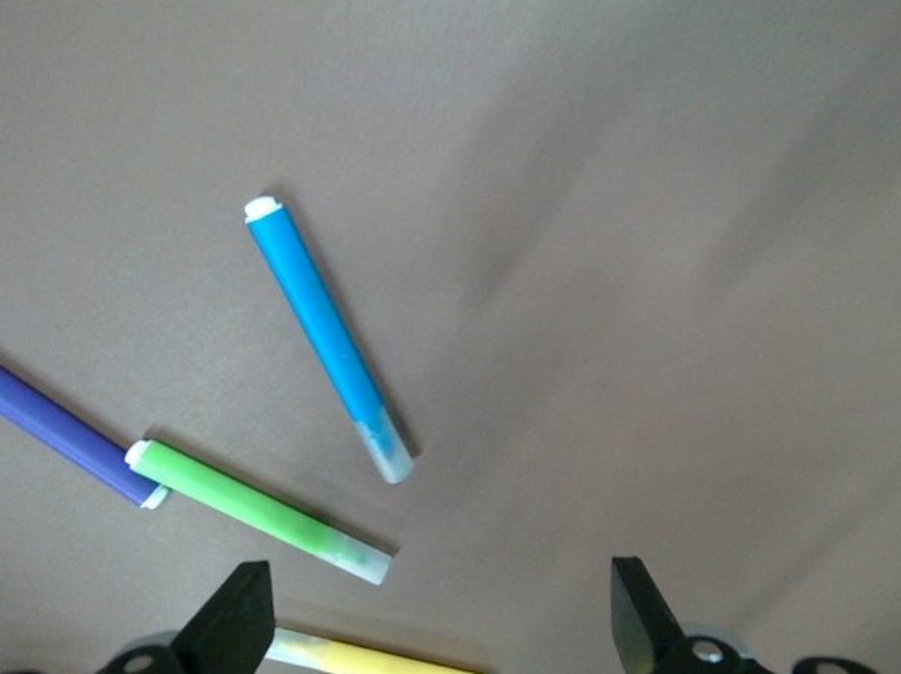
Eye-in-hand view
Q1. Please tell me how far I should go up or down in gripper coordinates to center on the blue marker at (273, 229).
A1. Up by 10.2 cm.

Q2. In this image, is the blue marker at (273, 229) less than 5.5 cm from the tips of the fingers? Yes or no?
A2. No.

